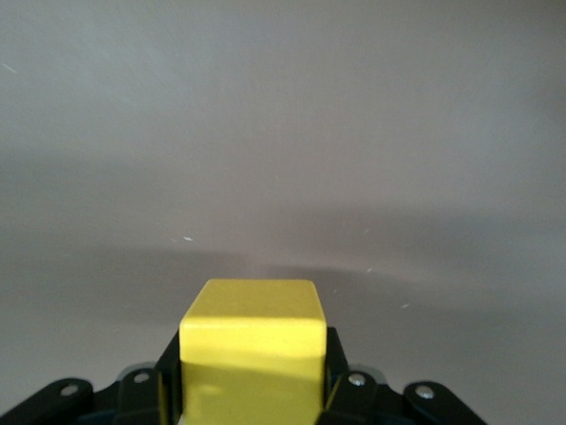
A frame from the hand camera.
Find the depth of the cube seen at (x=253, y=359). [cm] 13.0 centimeters, roughly.
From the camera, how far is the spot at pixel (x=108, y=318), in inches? Close to 10.1 inches.
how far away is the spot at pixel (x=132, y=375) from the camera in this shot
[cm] Its depth is about 11.5 centimeters.
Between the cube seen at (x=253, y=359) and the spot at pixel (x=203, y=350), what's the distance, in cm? Roughly 1.8 centimeters.
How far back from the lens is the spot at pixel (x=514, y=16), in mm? Depth: 211 millimeters.
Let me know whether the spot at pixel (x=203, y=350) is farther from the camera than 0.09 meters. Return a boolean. True
